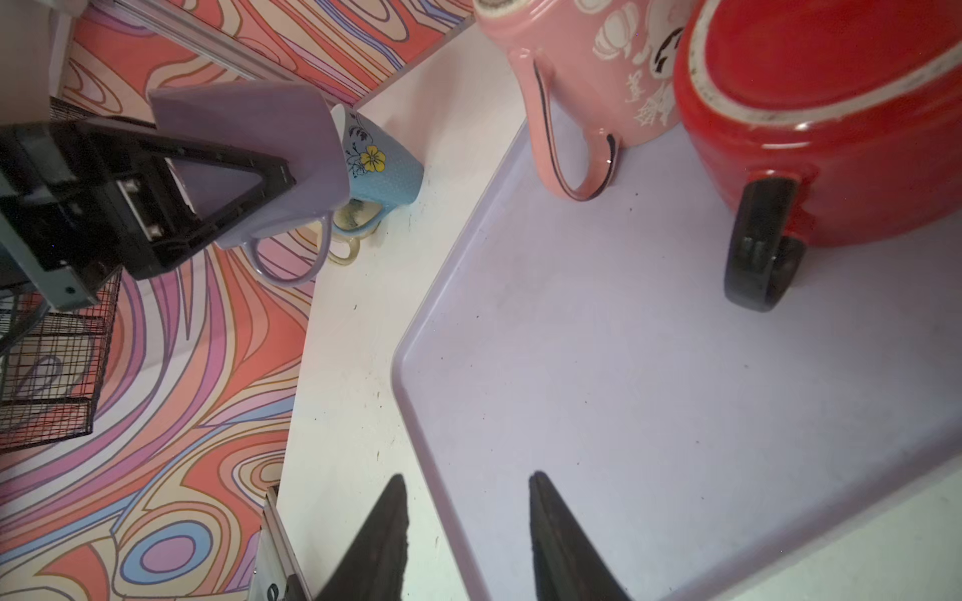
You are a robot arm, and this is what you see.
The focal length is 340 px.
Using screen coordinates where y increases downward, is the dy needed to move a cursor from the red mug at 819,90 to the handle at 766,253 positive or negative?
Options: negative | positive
positive
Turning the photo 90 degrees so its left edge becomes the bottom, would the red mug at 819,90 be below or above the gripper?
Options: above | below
above
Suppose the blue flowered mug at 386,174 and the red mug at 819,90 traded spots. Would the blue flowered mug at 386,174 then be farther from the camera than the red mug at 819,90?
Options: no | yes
no
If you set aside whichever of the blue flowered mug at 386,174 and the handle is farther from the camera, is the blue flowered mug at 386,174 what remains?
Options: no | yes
no
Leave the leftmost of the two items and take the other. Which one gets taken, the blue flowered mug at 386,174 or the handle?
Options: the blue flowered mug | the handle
the handle
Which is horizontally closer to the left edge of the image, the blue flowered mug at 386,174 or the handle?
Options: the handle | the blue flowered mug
the blue flowered mug
